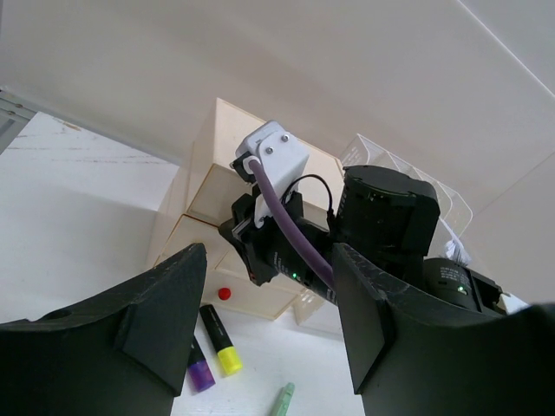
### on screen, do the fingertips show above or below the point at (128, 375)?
Above.

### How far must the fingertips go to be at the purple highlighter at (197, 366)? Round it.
Around 35 centimeters.

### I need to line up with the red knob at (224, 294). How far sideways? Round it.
8 centimeters left.

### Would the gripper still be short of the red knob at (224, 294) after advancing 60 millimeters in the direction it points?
Yes.

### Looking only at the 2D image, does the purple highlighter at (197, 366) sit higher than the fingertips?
No.

